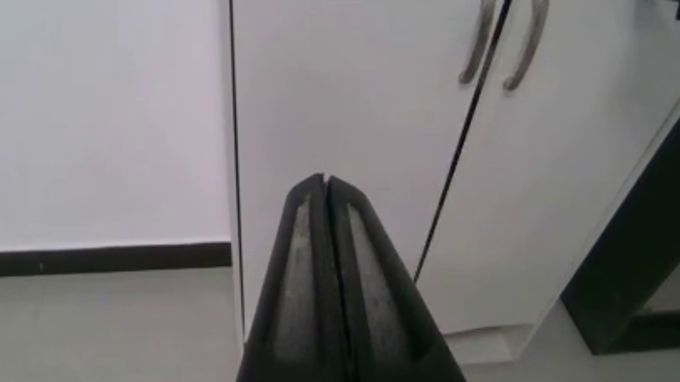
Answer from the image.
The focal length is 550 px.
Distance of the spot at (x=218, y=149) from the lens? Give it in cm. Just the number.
101.5
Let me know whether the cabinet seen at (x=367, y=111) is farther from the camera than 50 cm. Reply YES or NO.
YES
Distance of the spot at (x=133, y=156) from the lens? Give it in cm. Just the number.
102.1
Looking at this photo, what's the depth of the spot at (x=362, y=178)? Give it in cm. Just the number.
72.2
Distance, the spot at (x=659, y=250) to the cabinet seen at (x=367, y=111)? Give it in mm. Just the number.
687
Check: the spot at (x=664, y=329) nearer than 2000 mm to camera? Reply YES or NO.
YES
